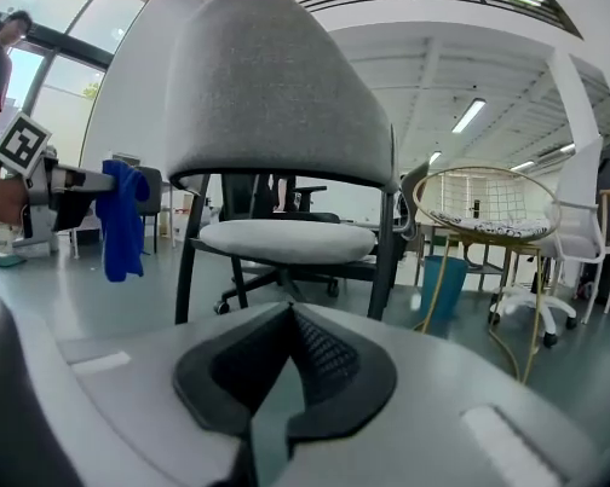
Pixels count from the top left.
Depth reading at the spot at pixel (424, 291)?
About 33.4 inches from the camera.
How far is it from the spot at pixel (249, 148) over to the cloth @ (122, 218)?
9.2 inches
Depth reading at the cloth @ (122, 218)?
8.0 inches or so.
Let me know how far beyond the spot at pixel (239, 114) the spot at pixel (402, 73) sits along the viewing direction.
Close to 62.0 inches.
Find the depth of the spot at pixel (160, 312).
Depth: 27.3 inches.
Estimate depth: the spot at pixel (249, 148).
About 6.8 inches.
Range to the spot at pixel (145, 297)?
It's 30.3 inches away.
